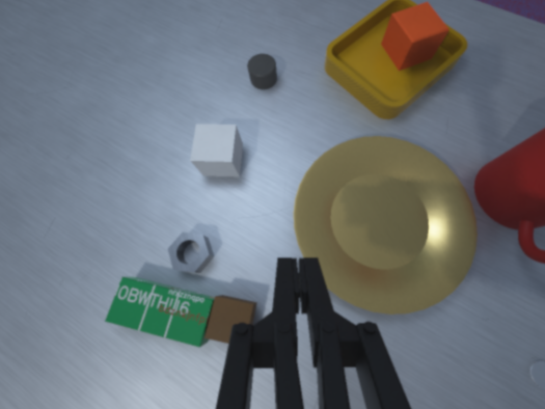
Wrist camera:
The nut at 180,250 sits 10.1 inches from the camera.
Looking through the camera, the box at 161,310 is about 9.2 inches away.
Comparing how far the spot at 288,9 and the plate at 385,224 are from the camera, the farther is the spot at 288,9.
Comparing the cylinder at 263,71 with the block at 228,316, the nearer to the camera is the block.
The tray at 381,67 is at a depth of 11.8 inches.
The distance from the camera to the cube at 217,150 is 9.8 inches.
